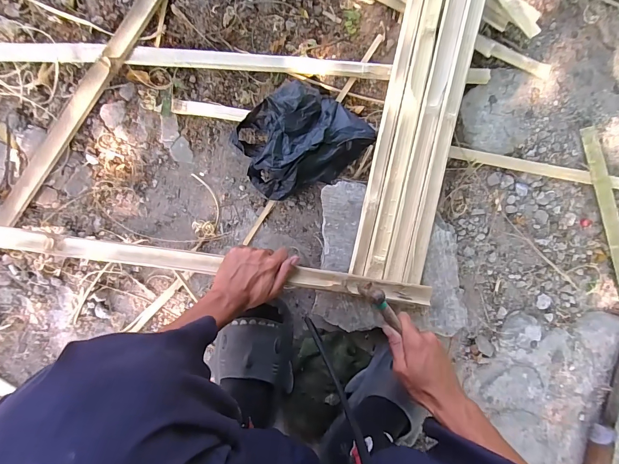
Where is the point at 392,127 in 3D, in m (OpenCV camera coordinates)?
(0.138, -0.172, 0.566)

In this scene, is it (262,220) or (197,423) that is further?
(262,220)

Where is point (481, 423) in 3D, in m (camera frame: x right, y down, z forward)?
(0.220, 0.246, 0.437)

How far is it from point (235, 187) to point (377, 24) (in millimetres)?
395

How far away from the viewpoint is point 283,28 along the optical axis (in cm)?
60.9

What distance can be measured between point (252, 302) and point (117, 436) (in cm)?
36.4

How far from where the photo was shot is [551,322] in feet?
2.145

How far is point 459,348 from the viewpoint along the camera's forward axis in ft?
2.148

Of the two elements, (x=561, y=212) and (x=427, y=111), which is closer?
(x=427, y=111)

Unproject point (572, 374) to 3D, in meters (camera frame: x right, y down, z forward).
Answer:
(0.495, 0.269, 0.644)

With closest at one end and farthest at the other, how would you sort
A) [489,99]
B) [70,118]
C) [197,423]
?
[197,423], [70,118], [489,99]

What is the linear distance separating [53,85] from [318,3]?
1.586ft

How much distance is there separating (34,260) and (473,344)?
81.7cm

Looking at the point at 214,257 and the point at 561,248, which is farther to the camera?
the point at 561,248

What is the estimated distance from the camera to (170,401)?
0.644ft

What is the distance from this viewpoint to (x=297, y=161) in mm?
552

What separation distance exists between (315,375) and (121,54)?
62.5 cm

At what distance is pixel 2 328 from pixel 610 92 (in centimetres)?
123.2

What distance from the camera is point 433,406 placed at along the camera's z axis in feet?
1.523

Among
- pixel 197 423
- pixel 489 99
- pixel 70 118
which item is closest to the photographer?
pixel 197 423

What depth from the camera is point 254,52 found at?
616mm

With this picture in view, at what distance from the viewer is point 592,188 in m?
0.646

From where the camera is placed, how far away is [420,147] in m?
0.568
